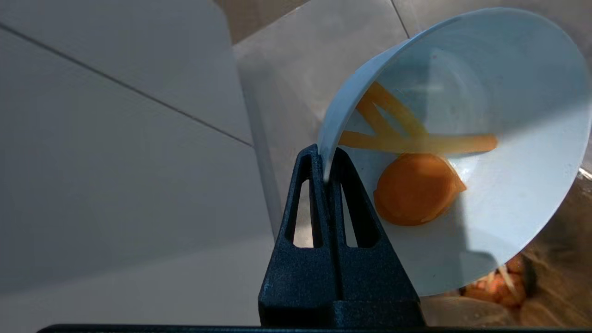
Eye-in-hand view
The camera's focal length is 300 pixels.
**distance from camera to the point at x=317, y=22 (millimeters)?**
704 mm

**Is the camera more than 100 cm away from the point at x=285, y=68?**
no

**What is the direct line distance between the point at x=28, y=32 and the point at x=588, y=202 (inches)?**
19.5 in

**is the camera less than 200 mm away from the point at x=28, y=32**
no

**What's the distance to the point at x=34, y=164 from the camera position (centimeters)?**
23.6 cm

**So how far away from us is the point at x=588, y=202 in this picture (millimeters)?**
238 mm

